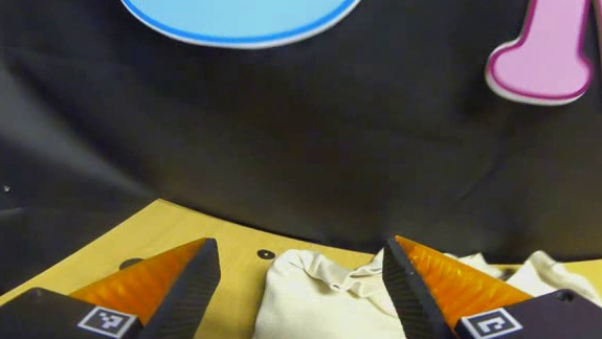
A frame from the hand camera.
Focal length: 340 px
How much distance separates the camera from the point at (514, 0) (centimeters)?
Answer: 21.2 cm.
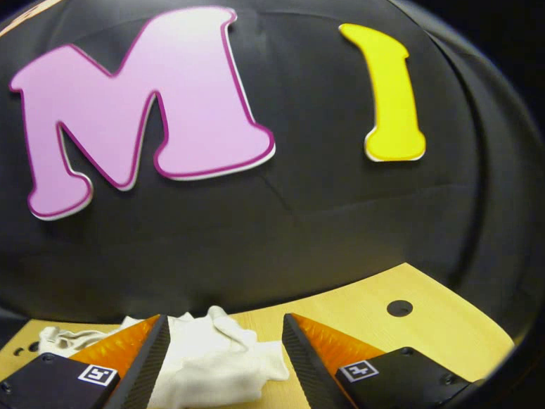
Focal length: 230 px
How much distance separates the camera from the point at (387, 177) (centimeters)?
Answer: 36.9 cm.
